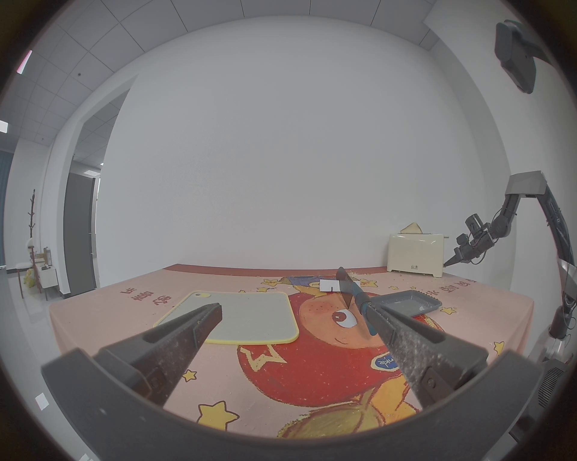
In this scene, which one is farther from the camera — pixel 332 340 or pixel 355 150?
pixel 355 150

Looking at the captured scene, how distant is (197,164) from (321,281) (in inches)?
28.11

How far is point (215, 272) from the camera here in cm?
57.3

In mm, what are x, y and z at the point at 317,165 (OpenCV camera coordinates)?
(129, -281, 648)

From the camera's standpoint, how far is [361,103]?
1.993ft

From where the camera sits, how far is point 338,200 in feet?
2.14

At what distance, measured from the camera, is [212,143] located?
24.61 inches

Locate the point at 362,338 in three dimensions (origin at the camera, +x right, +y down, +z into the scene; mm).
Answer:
(119, 173, 203)

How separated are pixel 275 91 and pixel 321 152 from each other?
1.276 feet

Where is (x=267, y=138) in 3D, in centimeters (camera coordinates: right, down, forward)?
(-8.7, -40.5, 63.0)

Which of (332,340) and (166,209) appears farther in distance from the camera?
(166,209)

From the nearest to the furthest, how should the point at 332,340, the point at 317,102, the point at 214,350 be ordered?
the point at 214,350, the point at 332,340, the point at 317,102

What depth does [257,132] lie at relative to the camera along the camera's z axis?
626mm

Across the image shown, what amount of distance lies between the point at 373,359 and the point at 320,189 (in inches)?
23.83

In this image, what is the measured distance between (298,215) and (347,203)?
0.22 m

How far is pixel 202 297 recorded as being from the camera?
33.7 centimetres

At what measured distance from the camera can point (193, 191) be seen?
25.35 inches

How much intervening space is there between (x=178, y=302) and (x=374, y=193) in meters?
0.81

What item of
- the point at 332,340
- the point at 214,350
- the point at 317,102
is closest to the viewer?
the point at 214,350

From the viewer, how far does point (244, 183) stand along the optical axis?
64.9 centimetres

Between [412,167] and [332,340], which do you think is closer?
[332,340]

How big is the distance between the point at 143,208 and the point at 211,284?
0.63 meters

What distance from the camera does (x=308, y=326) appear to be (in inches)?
9.78
